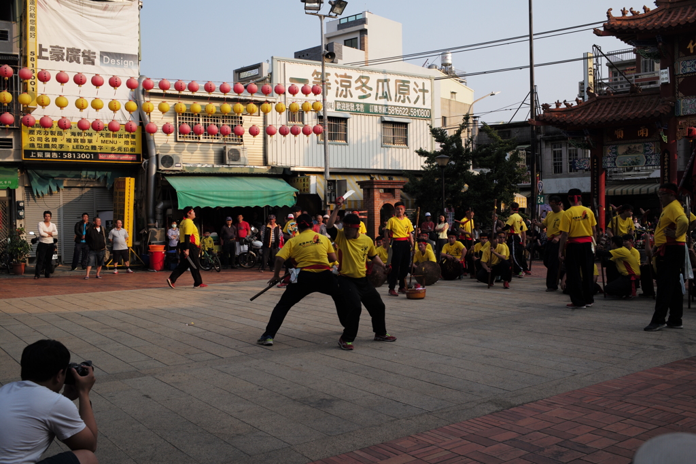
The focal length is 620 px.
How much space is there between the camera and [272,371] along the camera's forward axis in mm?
6039

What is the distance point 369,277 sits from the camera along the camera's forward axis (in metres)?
12.4

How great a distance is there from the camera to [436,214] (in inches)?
924

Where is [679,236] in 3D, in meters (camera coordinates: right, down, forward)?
(4.02, 0.05, 7.55)

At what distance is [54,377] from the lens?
9.33ft

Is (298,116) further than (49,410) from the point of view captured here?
Yes

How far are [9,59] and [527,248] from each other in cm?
1693

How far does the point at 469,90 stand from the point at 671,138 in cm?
3549

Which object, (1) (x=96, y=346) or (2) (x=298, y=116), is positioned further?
(2) (x=298, y=116)

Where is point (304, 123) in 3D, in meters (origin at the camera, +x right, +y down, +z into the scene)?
(-1.68, -4.20, 24.20)

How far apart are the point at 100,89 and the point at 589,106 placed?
1525 cm

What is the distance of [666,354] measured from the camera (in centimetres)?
644

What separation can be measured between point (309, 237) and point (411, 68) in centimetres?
3789

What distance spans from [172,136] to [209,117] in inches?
63.8

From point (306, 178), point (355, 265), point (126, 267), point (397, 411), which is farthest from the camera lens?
point (306, 178)

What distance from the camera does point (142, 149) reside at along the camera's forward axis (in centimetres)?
2122

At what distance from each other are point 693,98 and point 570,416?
39.5ft

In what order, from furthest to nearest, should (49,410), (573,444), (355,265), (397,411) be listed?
(355,265)
(397,411)
(573,444)
(49,410)

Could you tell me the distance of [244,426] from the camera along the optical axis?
4.51 metres

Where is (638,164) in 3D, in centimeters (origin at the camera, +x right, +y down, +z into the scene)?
(698, -163, 1494)

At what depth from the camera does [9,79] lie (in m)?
19.8

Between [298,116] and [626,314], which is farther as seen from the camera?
[298,116]

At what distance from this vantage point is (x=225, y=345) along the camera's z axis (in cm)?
731
